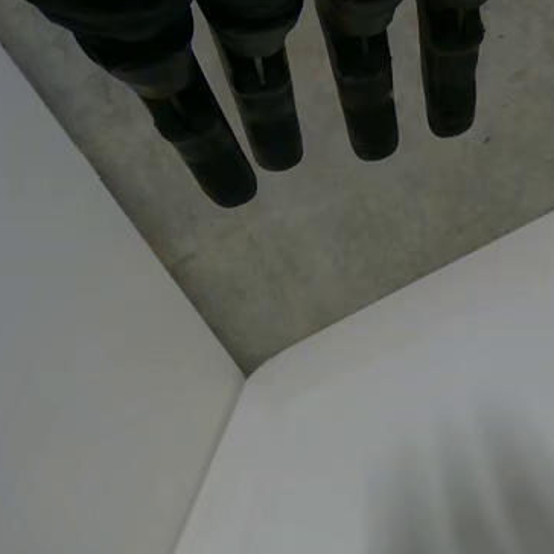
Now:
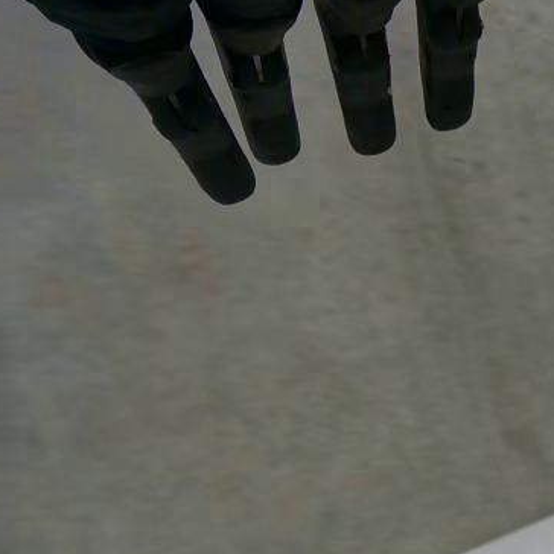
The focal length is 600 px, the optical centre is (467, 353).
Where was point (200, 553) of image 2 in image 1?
[365, 190]
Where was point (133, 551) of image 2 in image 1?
[301, 193]
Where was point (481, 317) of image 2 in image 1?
out of view
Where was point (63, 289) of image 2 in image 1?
out of view
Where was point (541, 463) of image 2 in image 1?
out of view
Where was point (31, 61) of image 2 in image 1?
out of view
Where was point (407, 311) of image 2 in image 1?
out of view
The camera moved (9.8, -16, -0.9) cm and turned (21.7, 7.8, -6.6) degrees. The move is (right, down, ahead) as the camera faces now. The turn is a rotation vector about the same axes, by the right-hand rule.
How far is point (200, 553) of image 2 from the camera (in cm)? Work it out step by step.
Same point in image 1: (365, 190)
Lens distortion: small
With the camera's turn undone = (365, 190) rotated by (-21.7, -7.8, 6.6) degrees = (289, 404)
Shift in y = 404 - 553 = -149 px
Pixels from centre = 404 - 353 = 51 px
Depth = (focal length * move down - pixels from centre * move ahead) / shift = (600 * (-16) - 51 * (-0.9)) / (-149) = (-9600 - (-45.9)) / (-149) = -9554.1 / (-149) = 64.1 cm
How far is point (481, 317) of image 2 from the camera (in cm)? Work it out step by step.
Same point in image 1: out of view, so can't triangulate
Estimated depth ~ 69.1 cm
